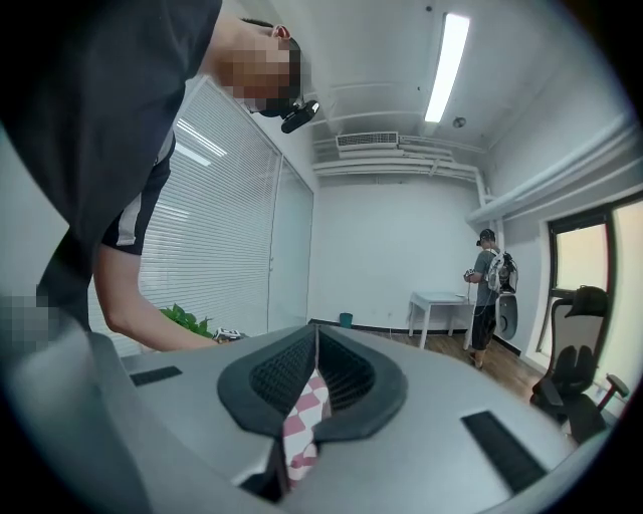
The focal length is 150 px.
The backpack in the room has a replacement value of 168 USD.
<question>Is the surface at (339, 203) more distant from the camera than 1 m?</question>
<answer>Yes</answer>
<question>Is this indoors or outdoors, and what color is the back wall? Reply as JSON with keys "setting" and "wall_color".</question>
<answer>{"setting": "indoors", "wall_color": "white"}</answer>
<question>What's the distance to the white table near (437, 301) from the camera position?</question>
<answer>Roughly 1.60 m</answer>
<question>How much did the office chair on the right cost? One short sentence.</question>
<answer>I can't tell the chair's price from the photo.</answer>
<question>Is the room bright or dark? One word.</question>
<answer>Bright</answer>
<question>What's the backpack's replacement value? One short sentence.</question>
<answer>The backpack's replacement value is 168 USD.</answer>
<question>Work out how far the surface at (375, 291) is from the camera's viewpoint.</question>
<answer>Roughly 2.37 m</answer>
